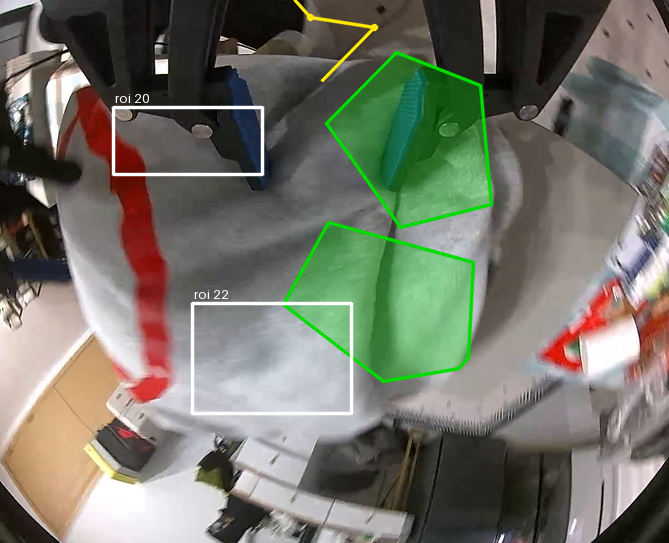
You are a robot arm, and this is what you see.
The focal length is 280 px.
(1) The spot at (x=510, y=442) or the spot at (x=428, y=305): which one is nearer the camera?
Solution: The spot at (x=428, y=305)
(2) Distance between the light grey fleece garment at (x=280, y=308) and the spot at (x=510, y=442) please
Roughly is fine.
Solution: Roughly 186 centimeters
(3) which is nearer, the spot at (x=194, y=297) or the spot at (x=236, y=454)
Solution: The spot at (x=194, y=297)
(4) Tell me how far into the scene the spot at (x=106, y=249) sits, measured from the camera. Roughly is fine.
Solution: Roughly 10 centimeters
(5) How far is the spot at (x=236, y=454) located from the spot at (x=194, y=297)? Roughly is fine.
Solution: Roughly 138 centimeters
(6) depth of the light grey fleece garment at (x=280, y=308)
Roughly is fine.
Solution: Roughly 12 centimeters
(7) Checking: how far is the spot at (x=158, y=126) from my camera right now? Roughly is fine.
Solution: Roughly 9 centimeters
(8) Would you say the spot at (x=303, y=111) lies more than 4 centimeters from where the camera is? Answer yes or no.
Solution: Yes
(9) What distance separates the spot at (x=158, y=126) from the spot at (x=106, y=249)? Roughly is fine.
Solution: Roughly 6 centimeters
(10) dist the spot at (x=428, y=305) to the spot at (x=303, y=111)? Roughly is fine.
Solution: Roughly 10 centimeters
